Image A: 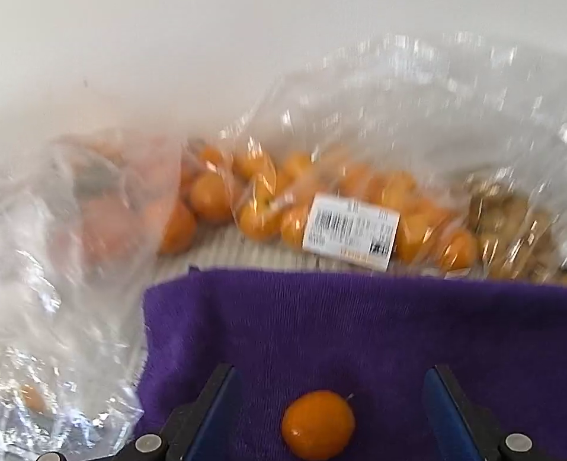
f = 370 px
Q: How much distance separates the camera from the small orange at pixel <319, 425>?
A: 13.6 cm
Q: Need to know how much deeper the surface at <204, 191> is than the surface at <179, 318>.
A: 8.9 cm
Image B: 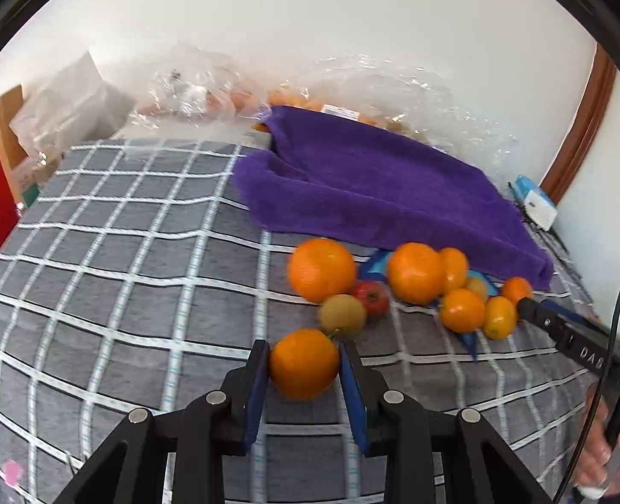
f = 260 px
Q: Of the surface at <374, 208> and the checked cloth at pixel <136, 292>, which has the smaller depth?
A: the checked cloth at pixel <136, 292>
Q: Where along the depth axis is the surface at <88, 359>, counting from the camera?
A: 9.1 cm
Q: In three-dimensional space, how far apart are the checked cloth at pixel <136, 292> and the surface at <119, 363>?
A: 4.5 cm
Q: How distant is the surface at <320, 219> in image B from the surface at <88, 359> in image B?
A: 17.1 cm
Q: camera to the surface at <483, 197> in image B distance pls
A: 33.6 cm
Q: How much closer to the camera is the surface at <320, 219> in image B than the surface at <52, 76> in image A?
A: 9.5 cm
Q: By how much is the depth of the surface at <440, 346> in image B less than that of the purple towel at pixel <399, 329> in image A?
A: 3.7 cm
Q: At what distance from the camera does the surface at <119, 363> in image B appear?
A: 9.7 cm
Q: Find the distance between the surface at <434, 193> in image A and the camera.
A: 24.0 cm
